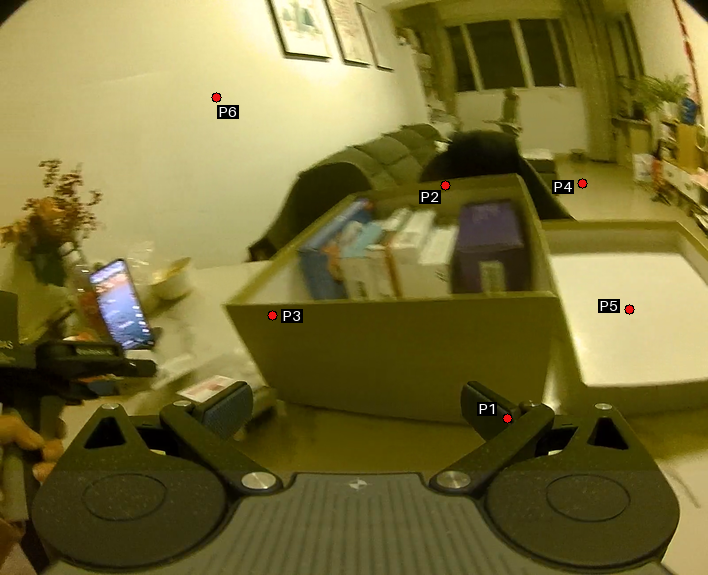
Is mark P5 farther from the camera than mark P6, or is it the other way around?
Mark P6.
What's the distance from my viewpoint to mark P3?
About 23.0cm.
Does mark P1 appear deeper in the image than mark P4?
Nope.
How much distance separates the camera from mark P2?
About 41.0cm.
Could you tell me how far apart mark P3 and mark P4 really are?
About 368.3cm.
